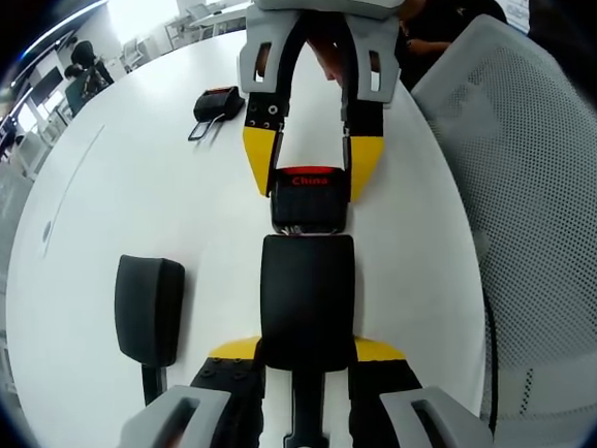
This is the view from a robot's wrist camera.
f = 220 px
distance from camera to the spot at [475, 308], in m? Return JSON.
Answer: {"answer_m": 0.115}
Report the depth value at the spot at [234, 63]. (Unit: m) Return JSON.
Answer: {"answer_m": 0.298}
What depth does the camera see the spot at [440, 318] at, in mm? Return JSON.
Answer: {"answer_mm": 117}
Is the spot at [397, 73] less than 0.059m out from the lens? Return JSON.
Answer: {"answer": false}
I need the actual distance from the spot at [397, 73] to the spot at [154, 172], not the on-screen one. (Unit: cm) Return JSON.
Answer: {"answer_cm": 23.1}
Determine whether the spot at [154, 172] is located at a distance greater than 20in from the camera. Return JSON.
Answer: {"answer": false}
